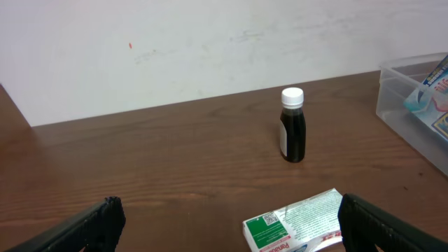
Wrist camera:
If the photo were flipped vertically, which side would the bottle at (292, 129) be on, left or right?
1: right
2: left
1
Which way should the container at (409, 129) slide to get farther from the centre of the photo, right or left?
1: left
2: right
2
